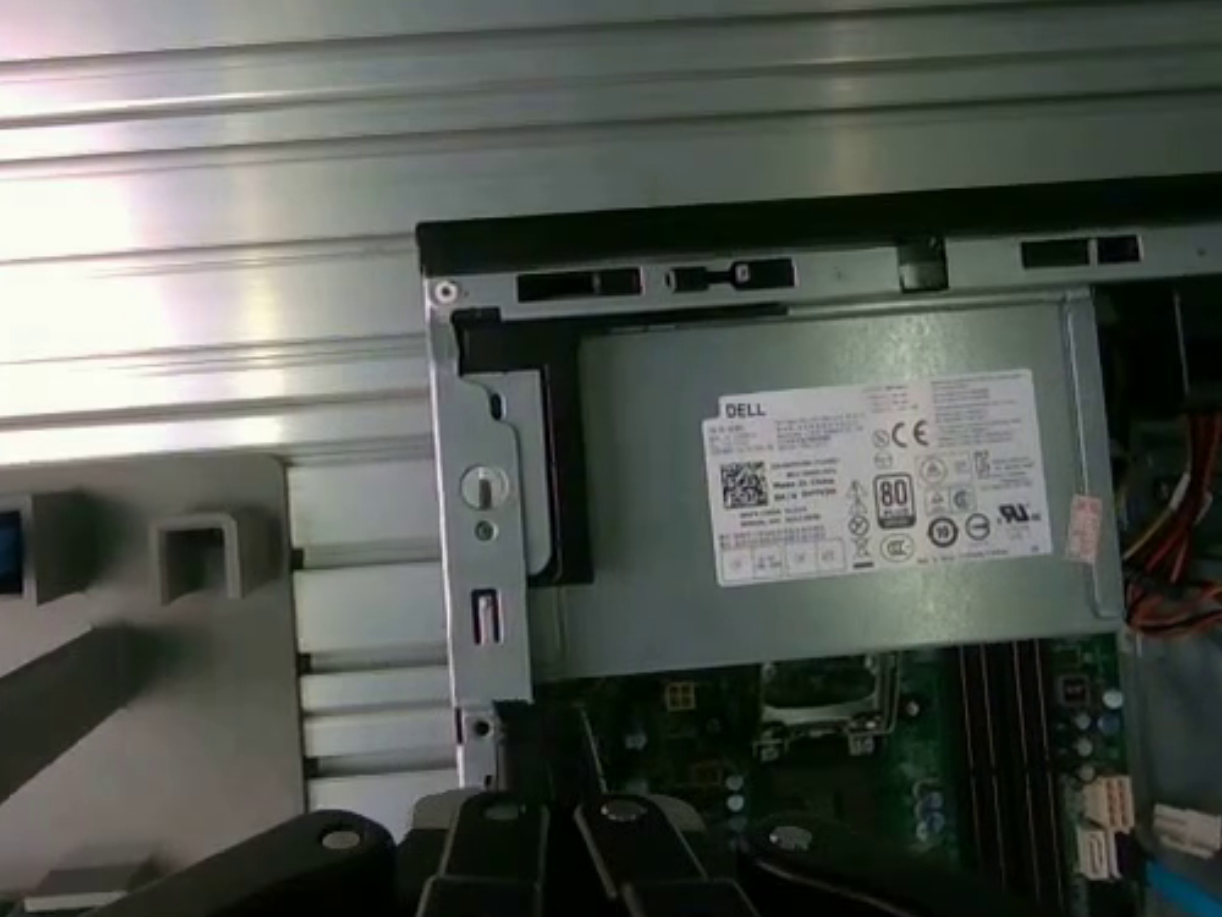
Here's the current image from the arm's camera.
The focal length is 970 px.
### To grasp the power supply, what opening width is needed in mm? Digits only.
77

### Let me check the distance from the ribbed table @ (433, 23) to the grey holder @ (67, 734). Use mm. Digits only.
289

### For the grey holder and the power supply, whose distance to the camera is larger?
grey holder

